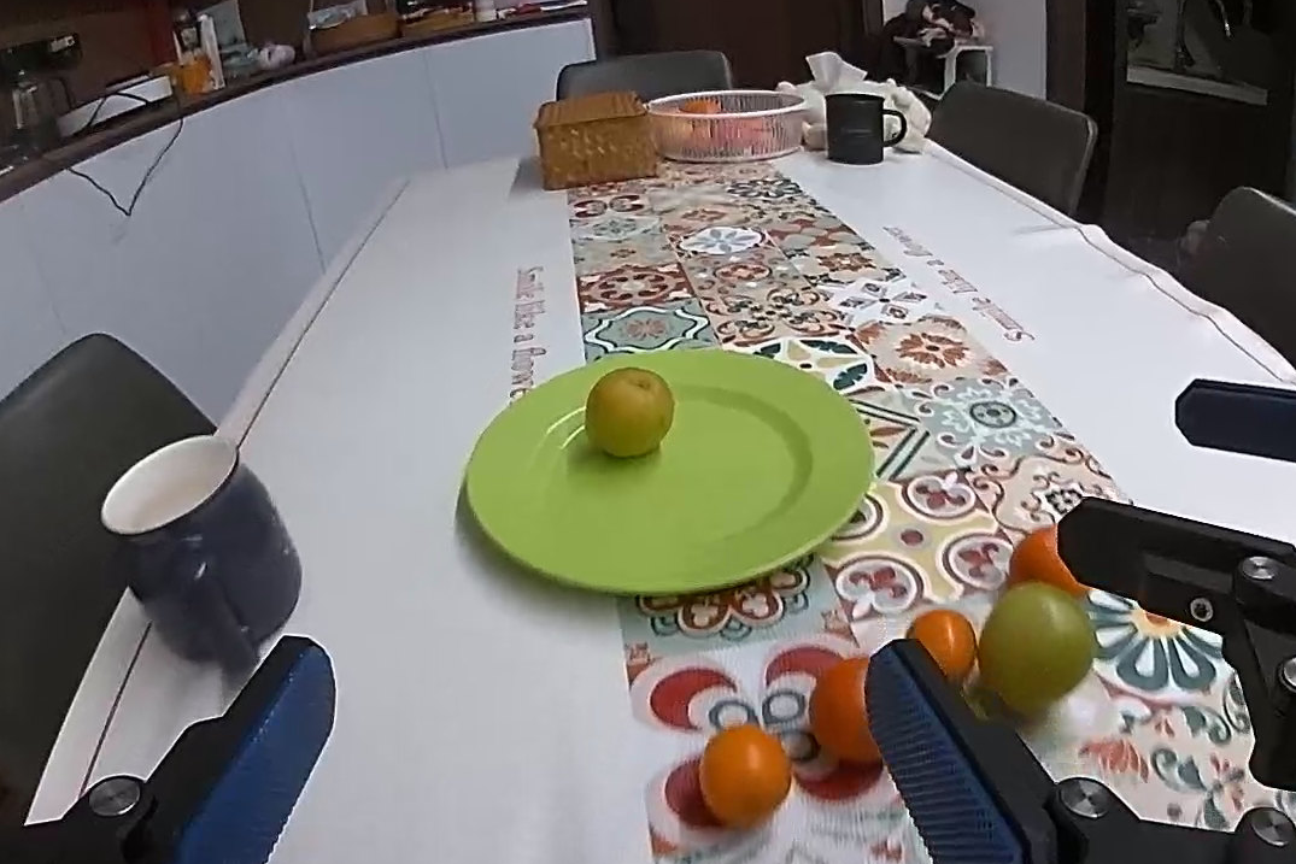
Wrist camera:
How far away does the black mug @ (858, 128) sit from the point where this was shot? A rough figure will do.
36in.
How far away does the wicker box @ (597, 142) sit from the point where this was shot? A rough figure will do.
37in.
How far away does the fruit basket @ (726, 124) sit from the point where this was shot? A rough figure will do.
38in.
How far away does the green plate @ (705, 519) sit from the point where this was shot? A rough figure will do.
15in.
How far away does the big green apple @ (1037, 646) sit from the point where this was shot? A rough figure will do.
9in.
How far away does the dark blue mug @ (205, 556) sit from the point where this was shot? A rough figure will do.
12in.
